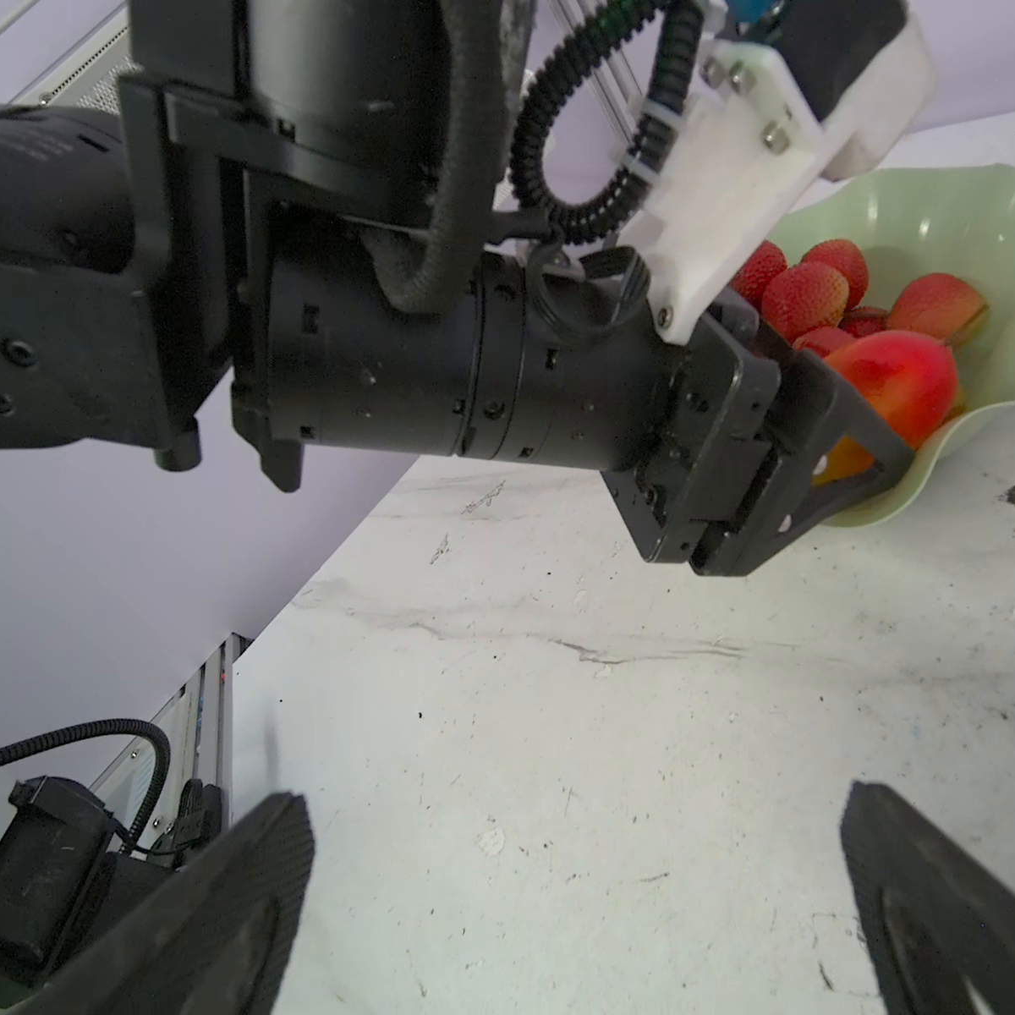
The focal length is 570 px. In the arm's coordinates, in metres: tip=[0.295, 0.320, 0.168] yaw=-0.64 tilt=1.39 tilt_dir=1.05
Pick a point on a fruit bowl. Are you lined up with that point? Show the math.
Fruit bowl: pixel (989, 223)
Where the gripper would land if it went straight down: (839, 1003)
Error right in the picture ≈ 0.176 m
Error up in the picture ≈ 0.232 m
Picture right, in the arm's axes = (cos(yaw), sin(yaw)) = (cos(-0.64), sin(-0.64)) = (0.802, -0.597)
Picture up, in the arm's axes = (-sin(yaw), cos(yaw)) = (0.597, 0.802)
Move = error right · picture right + error up · picture up = 0.176 · (0.802, -0.597) + 0.232 · (0.597, 0.802) = (0.280, 0.081) m
Target = tip + move = (0.295, 0.320) + (0.280, 0.081) = (0.575, 0.401) m
Distance to move = √(0.280² + 0.081²) = 0.291 m
Lined up (within 0.02 m)? 0.291 ≥ 0.02, so no
